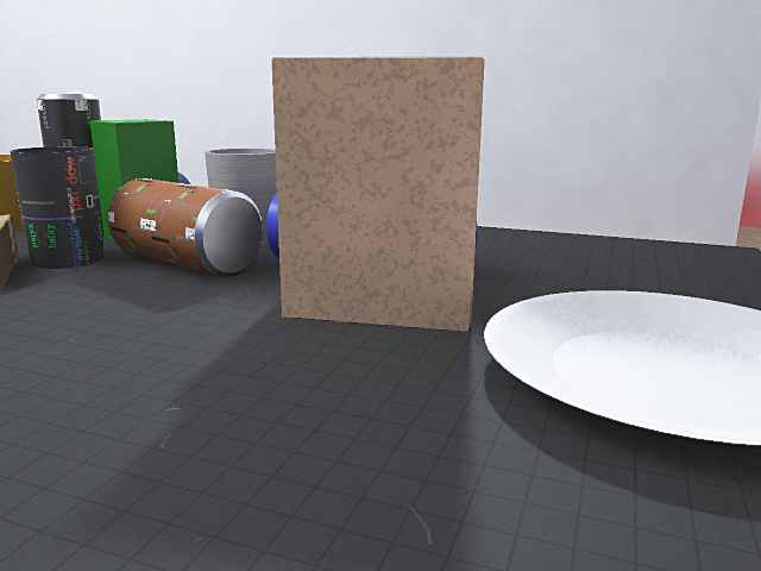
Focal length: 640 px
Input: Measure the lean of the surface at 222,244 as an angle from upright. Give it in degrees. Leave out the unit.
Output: 0
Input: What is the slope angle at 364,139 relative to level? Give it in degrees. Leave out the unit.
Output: 90
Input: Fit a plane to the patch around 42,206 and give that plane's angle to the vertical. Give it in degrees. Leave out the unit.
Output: 1
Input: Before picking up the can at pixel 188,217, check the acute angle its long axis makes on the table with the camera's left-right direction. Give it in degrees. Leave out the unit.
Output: 37
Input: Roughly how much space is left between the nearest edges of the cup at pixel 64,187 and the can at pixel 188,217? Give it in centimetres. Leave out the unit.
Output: 1
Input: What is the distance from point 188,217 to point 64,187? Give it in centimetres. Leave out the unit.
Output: 11
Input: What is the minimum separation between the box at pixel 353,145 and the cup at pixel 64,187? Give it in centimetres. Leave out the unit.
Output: 21
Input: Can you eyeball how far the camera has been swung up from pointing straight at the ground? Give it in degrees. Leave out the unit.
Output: 73
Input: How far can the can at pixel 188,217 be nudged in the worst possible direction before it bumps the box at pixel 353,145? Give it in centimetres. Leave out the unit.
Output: 8
